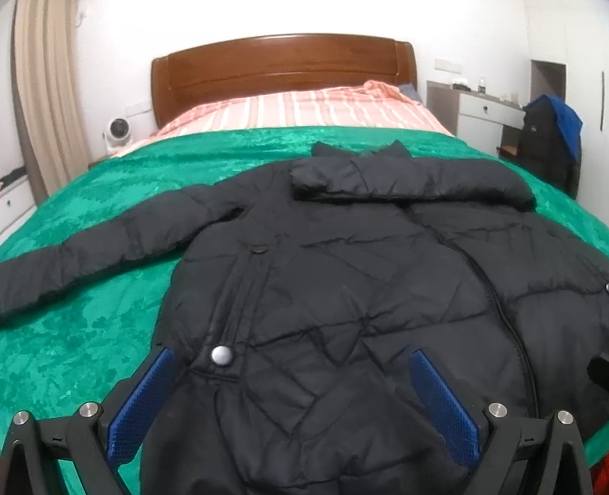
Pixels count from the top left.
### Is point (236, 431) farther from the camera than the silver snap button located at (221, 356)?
No.

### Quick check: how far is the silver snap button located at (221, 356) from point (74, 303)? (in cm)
21.2

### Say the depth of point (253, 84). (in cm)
160.5

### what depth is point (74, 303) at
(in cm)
22.6

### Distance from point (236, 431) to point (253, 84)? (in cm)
191.2

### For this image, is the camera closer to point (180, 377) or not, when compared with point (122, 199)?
Yes.

